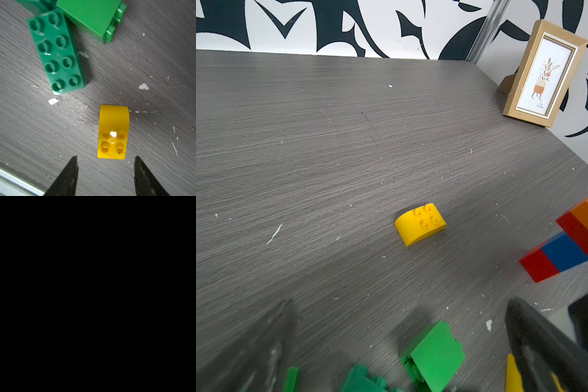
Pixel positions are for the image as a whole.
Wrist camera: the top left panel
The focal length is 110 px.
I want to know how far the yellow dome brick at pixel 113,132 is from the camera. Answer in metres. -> Approximately 0.110 m.
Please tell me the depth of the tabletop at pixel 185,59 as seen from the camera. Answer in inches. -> Roughly 4.1 in from the viewpoint.
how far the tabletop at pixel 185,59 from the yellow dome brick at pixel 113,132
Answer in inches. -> Somewhere around 4.0 in.
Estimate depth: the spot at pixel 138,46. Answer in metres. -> The spot at pixel 138,46 sits about 0.106 m away.
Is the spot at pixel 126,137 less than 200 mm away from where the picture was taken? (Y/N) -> Y
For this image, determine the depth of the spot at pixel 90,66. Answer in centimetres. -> The camera is 11.7 cm from the spot at pixel 90,66.
